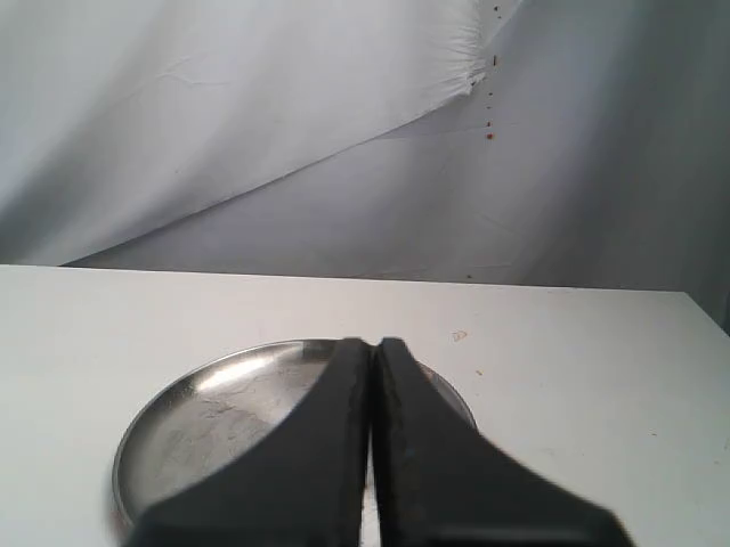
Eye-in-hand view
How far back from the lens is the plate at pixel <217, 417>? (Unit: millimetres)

About 463 millimetres from the camera.

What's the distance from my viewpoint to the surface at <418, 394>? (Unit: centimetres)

It's roughly 9.6 centimetres from the lens.

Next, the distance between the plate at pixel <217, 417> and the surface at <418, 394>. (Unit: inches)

Just about 16.0 inches.

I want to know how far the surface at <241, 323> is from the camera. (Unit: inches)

Looks like 24.3 inches.

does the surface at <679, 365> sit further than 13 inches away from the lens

yes

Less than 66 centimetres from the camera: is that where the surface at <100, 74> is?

no

